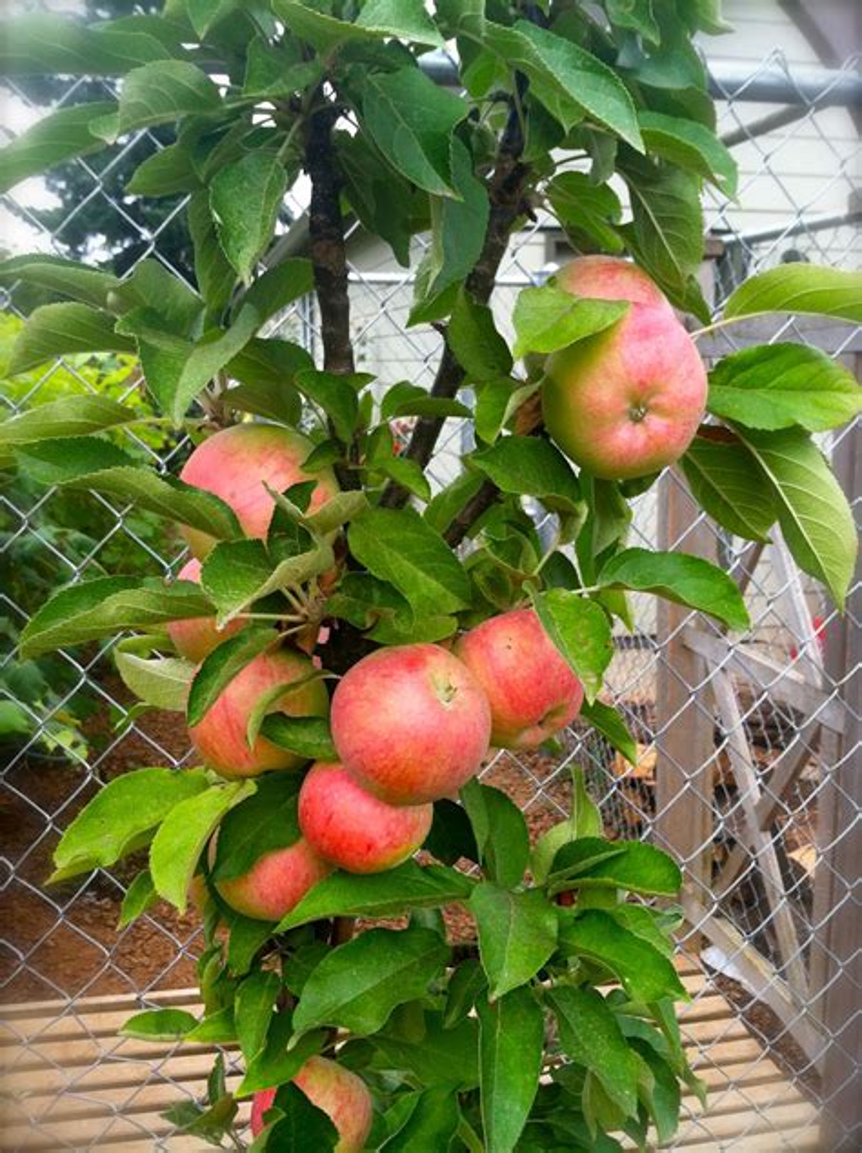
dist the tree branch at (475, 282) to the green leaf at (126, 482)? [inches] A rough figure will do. 8 inches
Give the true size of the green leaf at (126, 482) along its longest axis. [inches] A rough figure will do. 4 inches
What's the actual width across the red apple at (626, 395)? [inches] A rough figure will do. 3 inches
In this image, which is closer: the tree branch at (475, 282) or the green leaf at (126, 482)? the green leaf
